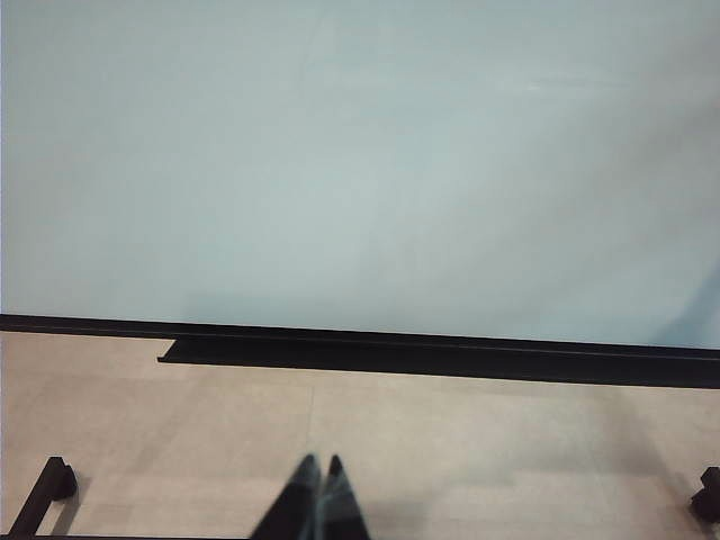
| the black strip at [450, 358] camera distance (m) | 0.592 |
| the tan floor at [450, 451] camera distance (m) | 0.490 |
| estimated depth of the point at [529, 273] (m) | 0.566 |
